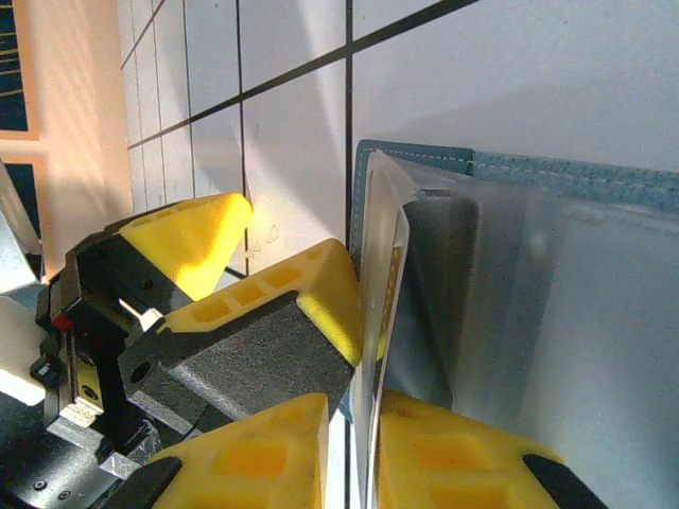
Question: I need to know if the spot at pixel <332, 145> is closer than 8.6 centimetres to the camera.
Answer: No.

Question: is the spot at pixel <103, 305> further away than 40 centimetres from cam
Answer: No.

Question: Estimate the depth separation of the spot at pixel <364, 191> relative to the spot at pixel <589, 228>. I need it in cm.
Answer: Looks like 6.0 centimetres.

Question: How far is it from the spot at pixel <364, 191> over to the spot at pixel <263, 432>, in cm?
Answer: Somewhere around 9.0 centimetres.

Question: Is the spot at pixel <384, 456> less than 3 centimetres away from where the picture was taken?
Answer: No.

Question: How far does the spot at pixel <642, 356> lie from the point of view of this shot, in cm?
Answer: Maybe 7.6 centimetres.

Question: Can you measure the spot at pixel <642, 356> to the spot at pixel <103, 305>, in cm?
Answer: Roughly 17.5 centimetres.

